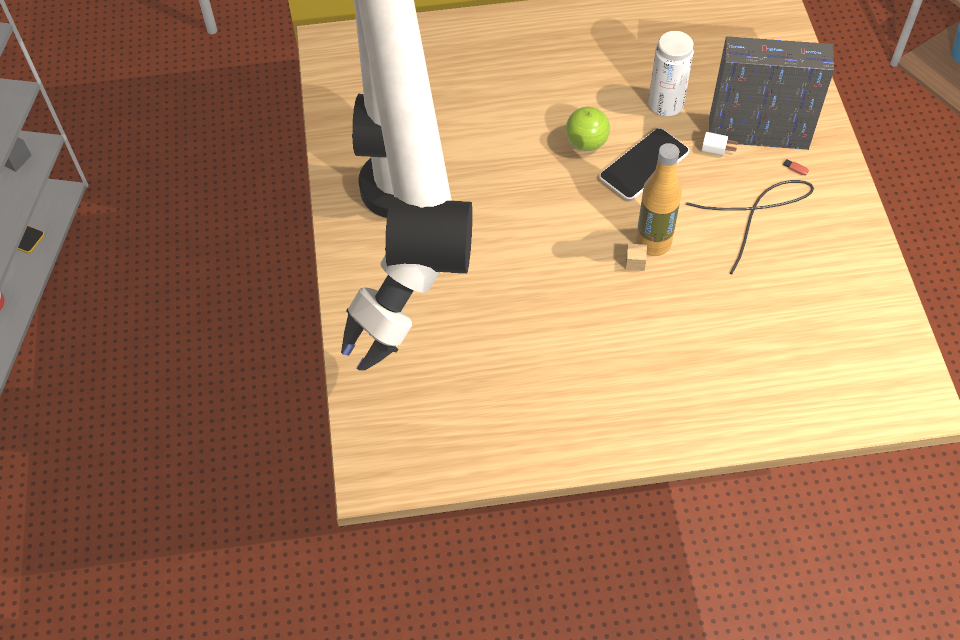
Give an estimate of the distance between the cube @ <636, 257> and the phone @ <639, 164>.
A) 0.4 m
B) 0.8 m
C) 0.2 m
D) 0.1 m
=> C
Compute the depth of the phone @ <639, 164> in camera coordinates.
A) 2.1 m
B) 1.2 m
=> A
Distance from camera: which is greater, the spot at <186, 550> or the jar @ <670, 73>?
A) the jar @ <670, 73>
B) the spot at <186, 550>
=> B
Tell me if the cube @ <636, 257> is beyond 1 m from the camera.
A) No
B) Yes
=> B
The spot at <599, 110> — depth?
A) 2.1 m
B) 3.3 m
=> A
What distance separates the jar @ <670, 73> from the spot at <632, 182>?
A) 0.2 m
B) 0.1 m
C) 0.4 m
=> A
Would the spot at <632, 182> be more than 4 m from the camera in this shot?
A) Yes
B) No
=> B
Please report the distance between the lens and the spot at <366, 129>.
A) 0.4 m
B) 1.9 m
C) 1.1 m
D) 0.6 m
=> B
